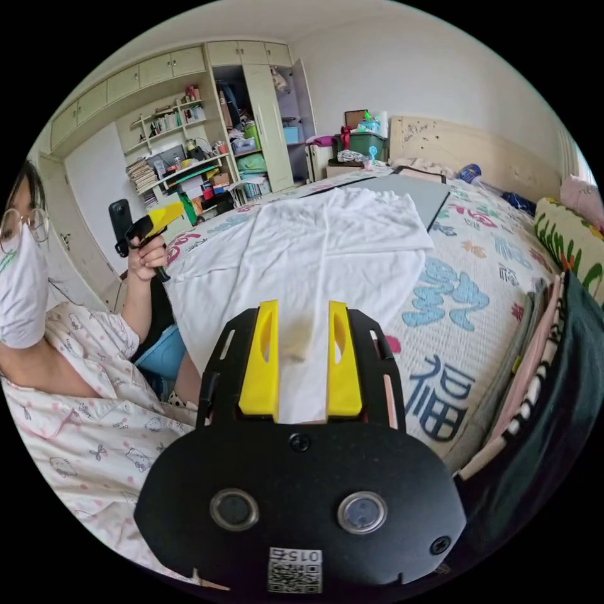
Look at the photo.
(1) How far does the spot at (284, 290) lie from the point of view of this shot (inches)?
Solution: 13.2in
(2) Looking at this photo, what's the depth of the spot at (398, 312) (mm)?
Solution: 292mm
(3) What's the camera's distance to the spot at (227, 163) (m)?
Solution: 2.198m
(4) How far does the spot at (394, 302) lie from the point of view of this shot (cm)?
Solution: 28.1cm
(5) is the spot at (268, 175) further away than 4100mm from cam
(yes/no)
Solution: no
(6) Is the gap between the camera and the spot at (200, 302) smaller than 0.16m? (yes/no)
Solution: no
